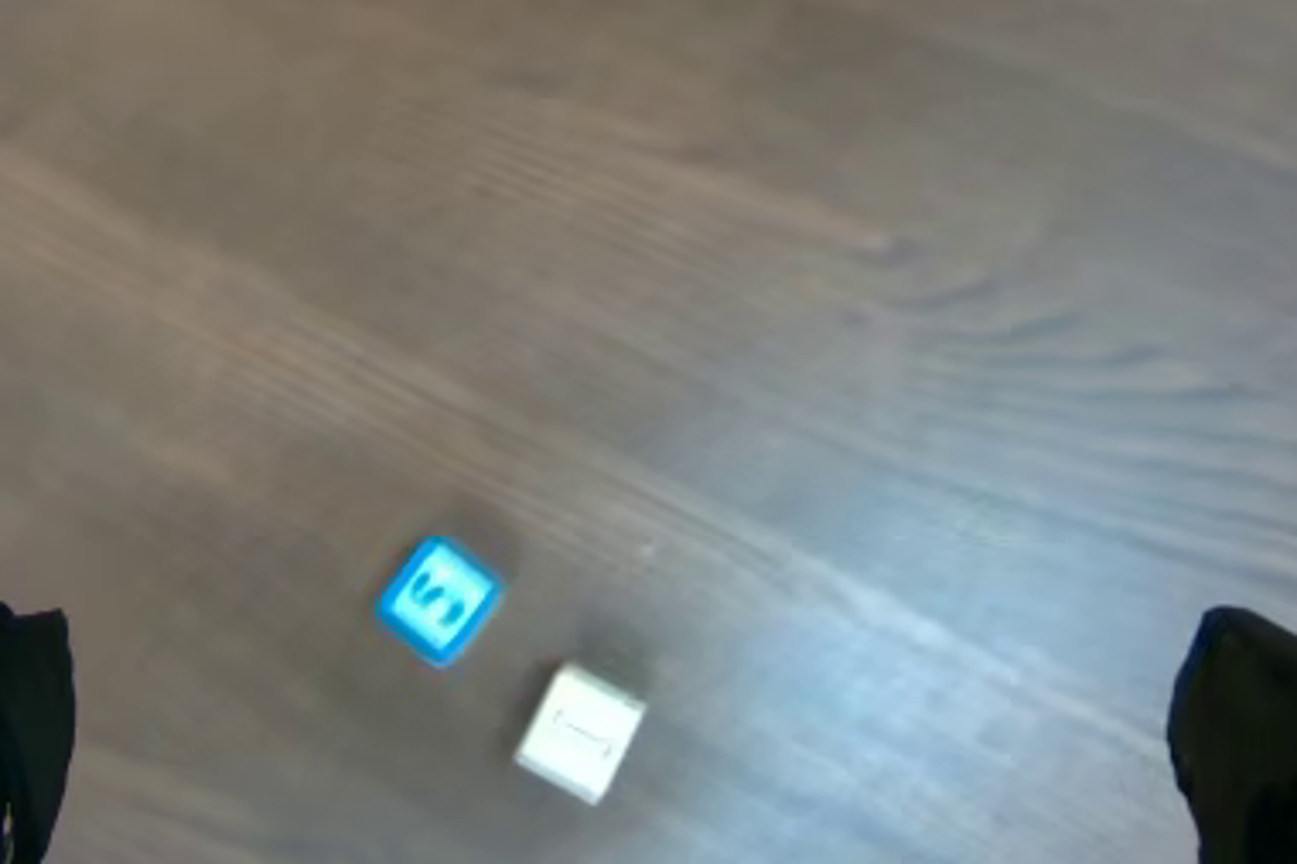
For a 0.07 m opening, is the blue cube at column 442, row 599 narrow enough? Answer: yes
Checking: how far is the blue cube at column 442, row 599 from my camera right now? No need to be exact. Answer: 0.36 m
